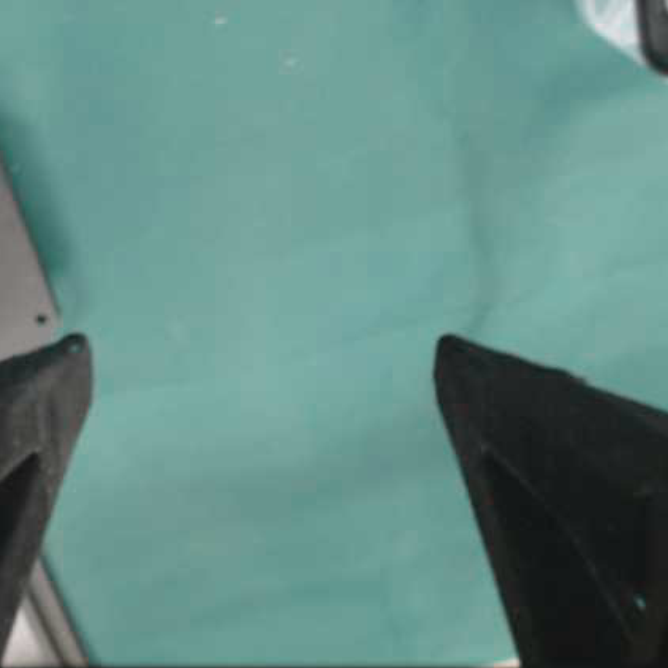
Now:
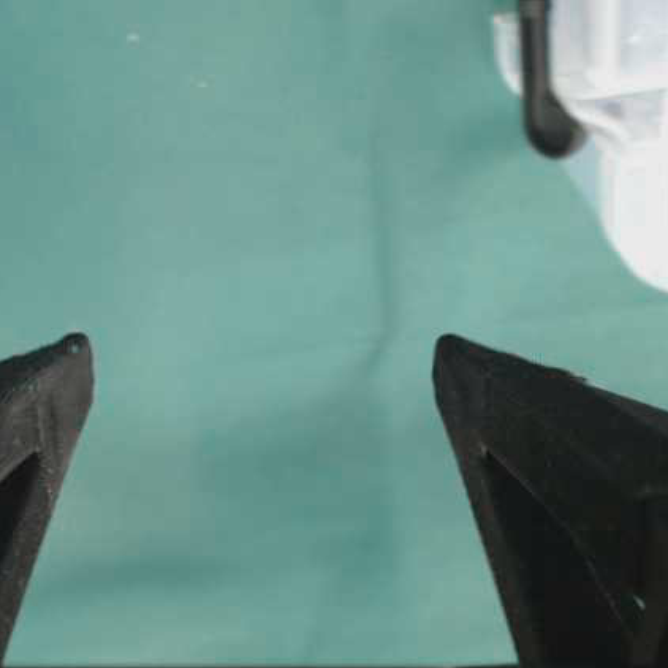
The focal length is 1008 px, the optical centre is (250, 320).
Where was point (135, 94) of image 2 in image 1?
[224, 81]
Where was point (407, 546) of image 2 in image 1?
hidden
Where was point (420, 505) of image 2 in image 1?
hidden
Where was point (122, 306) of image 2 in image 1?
[222, 300]
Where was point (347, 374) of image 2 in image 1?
hidden
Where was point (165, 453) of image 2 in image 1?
[272, 449]
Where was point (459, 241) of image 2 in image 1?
[554, 197]
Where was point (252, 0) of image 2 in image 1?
out of view
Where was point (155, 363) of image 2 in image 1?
[258, 356]
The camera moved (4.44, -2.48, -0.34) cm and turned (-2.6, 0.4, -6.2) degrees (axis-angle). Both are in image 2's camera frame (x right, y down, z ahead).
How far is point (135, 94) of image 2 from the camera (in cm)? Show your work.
Same point in image 1: (224, 81)
Lens distortion: small
Without the rotation = (224, 81) rotated by (2.6, -0.4, 6.2) degrees = (245, 30)
Shift in x = 245 − 135 = 110 px
Pixels from centre = 245 − 250 = -5 px
Depth = (focal length × move right − pixels from centre × move ahead) / shift = (1008 × 4.44 − (-5) × (-0.34)) / 110 = (4475.52 − 1.7) / 110 = 4473.82 / 110 = 40.7 cm
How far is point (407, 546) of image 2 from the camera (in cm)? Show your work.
Same point in image 1: hidden, so can't triangulate
Depth by eye ≈ 53.7 cm
